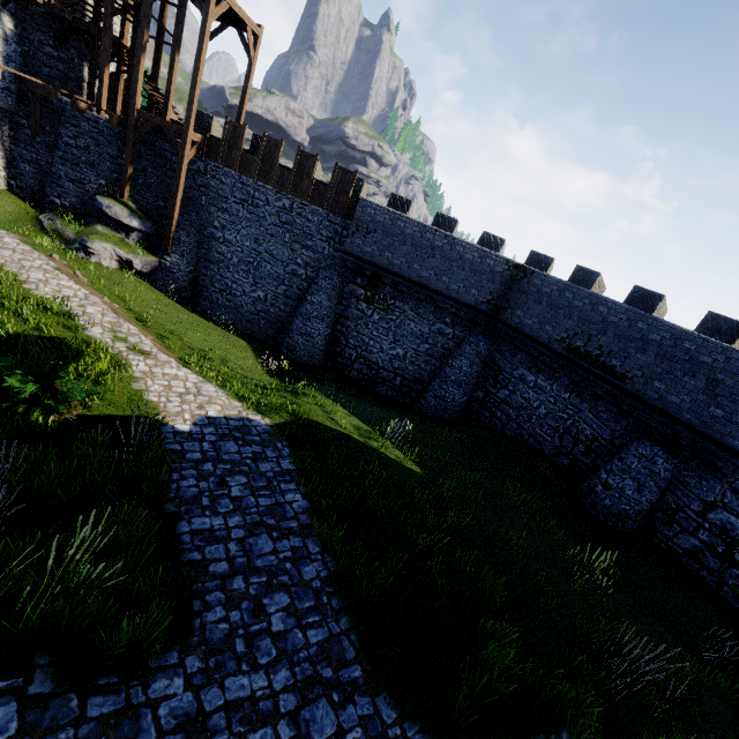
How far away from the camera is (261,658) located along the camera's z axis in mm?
5258

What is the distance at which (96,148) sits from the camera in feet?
62.0

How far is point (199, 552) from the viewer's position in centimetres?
634

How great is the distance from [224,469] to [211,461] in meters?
0.35

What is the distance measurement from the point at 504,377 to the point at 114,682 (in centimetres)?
1665

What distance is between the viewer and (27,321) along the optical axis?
10.1 m

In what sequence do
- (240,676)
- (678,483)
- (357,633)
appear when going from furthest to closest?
(678,483), (357,633), (240,676)

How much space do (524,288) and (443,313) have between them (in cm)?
394

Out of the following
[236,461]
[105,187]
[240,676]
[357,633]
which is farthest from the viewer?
[105,187]

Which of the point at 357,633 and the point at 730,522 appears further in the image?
the point at 730,522

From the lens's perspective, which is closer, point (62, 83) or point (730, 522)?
point (730, 522)

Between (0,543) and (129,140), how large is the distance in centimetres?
2037

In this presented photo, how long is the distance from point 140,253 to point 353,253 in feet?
36.9

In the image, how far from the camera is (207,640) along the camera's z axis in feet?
17.0

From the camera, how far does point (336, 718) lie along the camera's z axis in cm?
497

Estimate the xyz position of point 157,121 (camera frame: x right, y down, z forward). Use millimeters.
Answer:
(-10214, -11940, 17812)

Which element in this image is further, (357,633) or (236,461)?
(236,461)

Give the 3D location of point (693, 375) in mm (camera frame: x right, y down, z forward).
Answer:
(10300, 202, 11750)

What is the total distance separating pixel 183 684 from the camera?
4586mm

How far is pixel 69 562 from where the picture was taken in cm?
527

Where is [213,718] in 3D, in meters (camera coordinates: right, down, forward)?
(-1.87, 4.18, 4.43)

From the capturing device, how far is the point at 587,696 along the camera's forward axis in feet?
21.6

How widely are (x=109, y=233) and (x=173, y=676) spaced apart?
21098 millimetres
